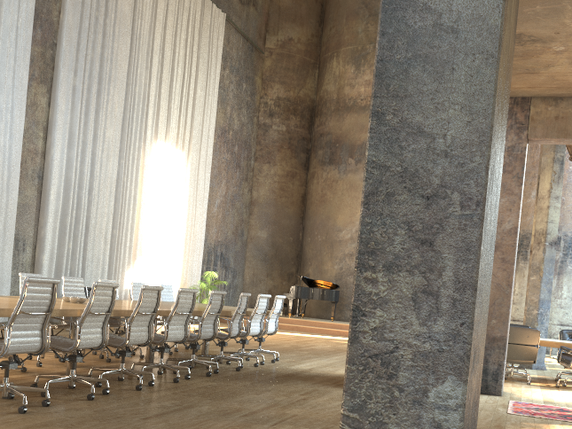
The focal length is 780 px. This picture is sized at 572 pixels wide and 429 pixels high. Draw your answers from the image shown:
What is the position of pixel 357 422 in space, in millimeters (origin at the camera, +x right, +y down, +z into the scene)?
(270, 777, 2872)

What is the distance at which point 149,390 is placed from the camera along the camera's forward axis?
7.40m

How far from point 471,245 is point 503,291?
25.2ft

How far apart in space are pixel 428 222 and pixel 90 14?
46.5 ft

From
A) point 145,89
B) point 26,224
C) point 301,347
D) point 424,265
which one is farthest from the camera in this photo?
point 145,89

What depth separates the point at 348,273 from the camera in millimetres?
24479

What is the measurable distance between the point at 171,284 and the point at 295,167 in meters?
8.17

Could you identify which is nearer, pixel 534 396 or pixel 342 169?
pixel 534 396

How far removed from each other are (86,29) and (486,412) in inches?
438

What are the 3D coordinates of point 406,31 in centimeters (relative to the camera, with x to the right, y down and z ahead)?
(44, -67, 300)

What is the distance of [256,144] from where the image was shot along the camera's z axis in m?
26.1

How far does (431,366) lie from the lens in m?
2.82

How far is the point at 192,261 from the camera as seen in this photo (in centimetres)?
2125

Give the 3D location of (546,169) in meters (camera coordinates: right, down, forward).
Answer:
(5.20, -0.86, 16.16)

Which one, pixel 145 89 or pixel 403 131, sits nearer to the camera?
pixel 403 131

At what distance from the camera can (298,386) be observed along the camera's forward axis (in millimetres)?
8981

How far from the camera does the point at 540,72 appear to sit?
9.34m

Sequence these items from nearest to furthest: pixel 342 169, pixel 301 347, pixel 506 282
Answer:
1. pixel 506 282
2. pixel 301 347
3. pixel 342 169

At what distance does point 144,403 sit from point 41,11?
33.1ft

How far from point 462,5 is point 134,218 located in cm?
1543

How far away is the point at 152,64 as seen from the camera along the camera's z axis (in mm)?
18405

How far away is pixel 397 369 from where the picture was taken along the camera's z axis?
2.86 metres
